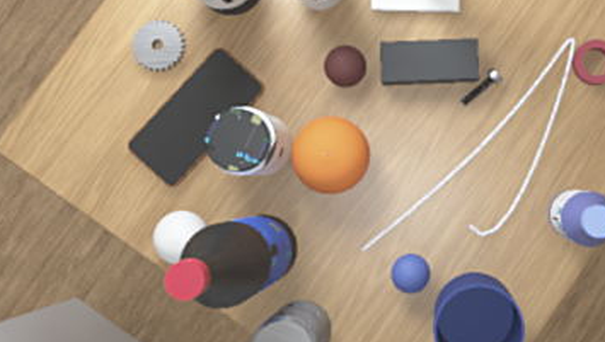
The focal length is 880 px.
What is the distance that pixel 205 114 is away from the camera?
1007 mm

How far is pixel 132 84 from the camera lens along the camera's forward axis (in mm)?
1029

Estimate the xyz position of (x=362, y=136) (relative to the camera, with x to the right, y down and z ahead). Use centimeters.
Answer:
(6.3, -3.6, 93.6)

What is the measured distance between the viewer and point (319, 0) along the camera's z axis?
0.95 metres

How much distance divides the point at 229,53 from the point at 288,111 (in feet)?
0.30

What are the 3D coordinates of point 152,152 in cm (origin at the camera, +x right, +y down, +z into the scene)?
(-16.2, -2.2, 101.6)

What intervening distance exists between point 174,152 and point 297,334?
263 millimetres

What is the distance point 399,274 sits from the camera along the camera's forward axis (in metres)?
0.94

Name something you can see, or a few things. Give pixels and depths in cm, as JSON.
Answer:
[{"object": "jar", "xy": [247, 142], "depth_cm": 87.8}, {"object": "ball", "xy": [409, 273], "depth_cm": 93.7}]

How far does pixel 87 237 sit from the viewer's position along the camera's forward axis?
1.80 m

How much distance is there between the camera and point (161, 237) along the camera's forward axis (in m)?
0.97

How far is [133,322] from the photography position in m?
1.78

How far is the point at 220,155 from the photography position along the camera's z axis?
88.2 cm
